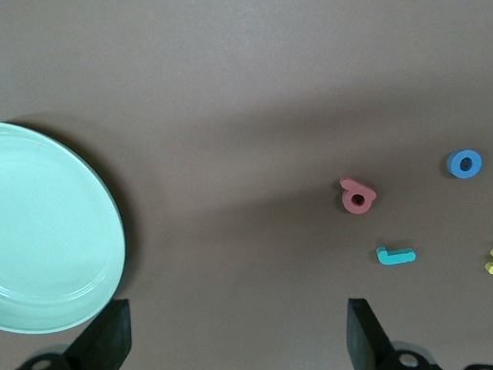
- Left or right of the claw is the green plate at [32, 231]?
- Left
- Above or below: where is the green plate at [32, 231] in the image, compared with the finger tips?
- Above
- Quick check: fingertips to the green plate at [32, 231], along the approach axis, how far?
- 16.6 cm
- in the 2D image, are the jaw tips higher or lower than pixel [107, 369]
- Higher
